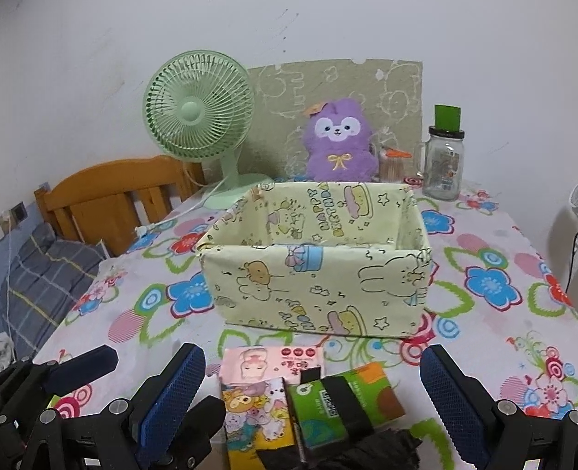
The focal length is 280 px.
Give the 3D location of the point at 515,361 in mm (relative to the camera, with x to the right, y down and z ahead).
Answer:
(211, 112, 181)

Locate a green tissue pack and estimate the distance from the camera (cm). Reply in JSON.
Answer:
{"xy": [351, 406], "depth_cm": 16.5}

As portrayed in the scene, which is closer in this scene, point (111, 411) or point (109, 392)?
point (111, 411)

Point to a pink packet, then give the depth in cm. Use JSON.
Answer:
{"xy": [274, 358], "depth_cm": 23.0}

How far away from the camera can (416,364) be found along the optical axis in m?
0.210

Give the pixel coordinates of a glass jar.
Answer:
[444, 165]

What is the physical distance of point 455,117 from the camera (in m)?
0.424

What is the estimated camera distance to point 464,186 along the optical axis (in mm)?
560

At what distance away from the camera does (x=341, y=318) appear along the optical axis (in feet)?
0.768

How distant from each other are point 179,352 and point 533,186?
82.5 centimetres

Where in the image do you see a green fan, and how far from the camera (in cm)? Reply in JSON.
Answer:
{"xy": [198, 111], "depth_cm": 43.9}

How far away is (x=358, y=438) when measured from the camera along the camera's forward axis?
148 mm

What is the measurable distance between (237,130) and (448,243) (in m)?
0.397

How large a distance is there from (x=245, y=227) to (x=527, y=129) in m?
0.692

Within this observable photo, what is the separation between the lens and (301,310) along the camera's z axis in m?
0.240

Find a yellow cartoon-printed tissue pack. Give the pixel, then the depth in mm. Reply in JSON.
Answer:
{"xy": [254, 423], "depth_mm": 163}

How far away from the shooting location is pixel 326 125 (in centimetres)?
54.6

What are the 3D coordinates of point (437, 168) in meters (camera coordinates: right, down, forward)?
(0.278, -0.135, 0.475)

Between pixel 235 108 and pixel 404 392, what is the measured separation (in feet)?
1.555

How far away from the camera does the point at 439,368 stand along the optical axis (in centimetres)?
8.5

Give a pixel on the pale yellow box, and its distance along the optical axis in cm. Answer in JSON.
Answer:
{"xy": [314, 285], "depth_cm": 22.1}

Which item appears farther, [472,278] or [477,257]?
[477,257]

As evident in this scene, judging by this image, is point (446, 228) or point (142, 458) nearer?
point (142, 458)
